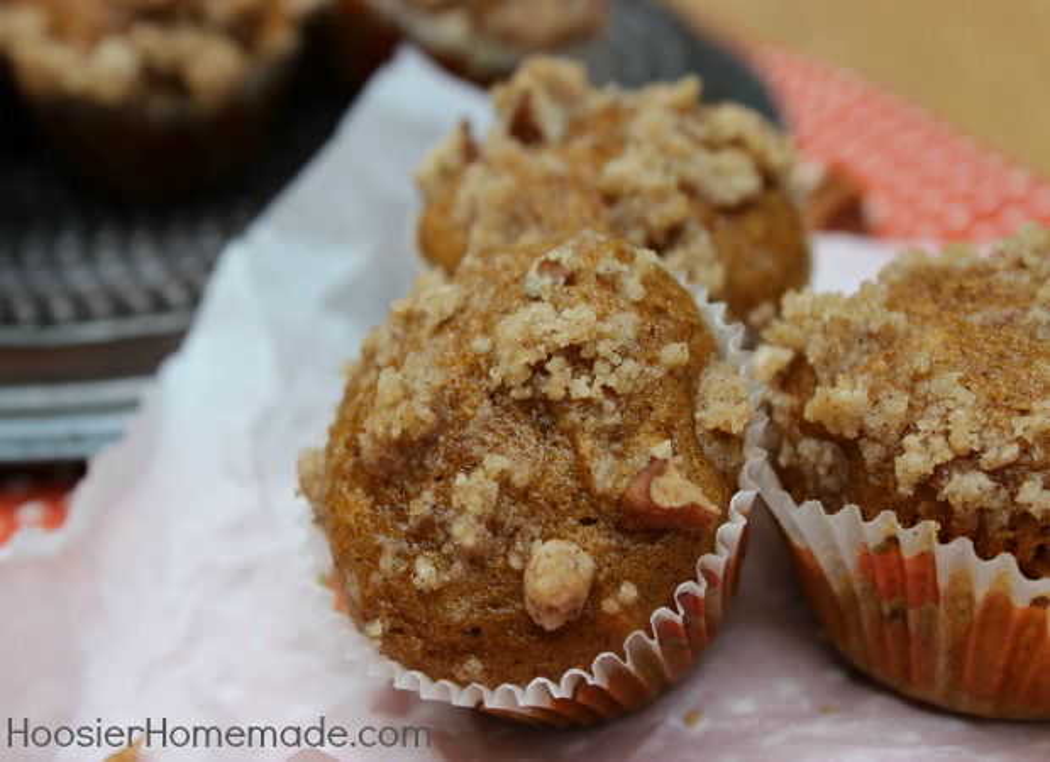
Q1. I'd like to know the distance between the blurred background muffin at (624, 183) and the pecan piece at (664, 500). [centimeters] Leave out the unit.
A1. 7.2

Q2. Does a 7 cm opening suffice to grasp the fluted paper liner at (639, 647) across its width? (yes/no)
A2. yes

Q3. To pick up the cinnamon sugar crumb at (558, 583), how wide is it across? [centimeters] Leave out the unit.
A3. 0.9

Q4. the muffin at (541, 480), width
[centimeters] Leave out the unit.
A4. 6.5

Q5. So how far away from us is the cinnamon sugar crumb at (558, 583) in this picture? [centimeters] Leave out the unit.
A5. 21.7

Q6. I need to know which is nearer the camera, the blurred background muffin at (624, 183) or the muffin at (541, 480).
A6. muffin

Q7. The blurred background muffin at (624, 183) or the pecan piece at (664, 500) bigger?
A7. blurred background muffin

